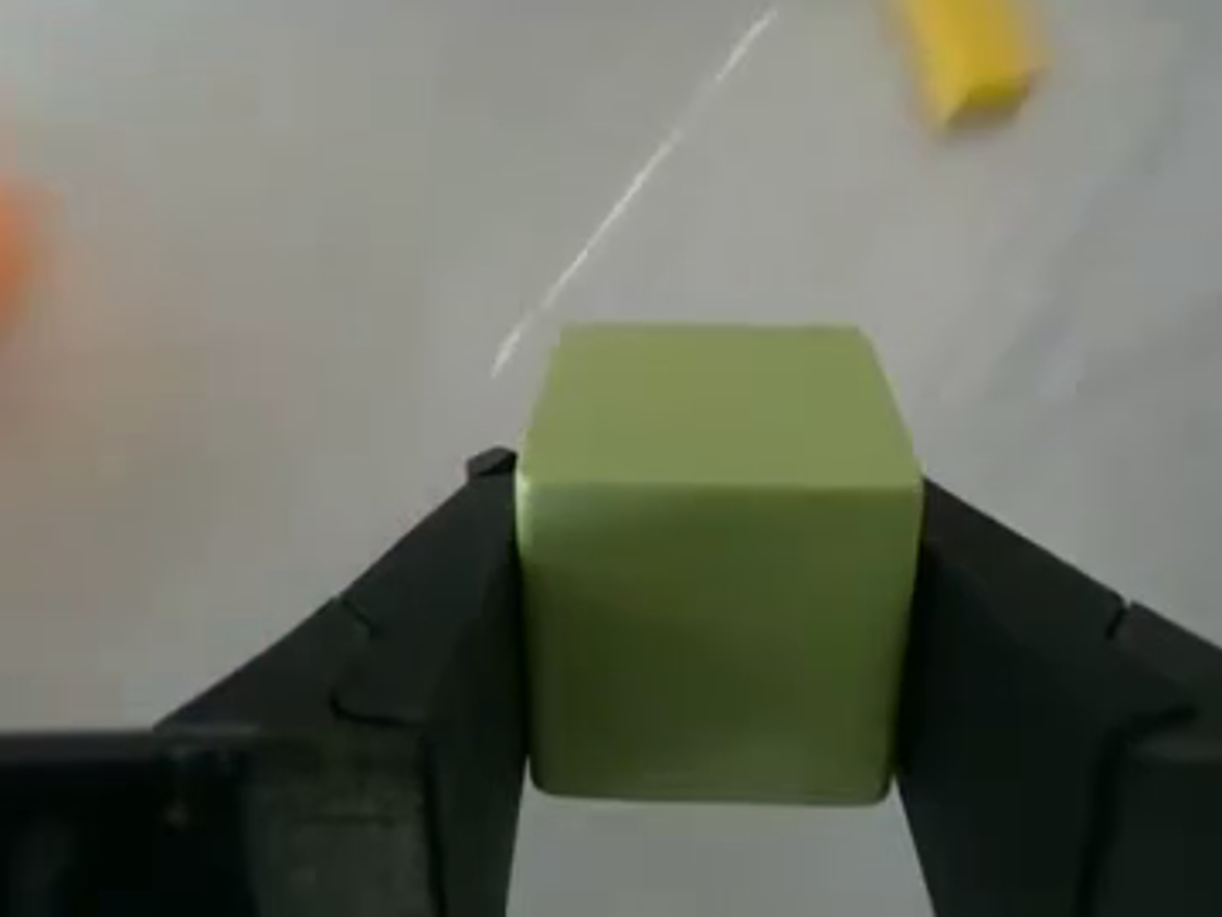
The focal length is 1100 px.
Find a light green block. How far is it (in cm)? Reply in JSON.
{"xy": [714, 558], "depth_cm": 8.3}
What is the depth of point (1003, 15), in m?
0.322
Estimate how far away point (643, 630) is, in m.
0.086
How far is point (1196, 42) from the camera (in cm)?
34.2
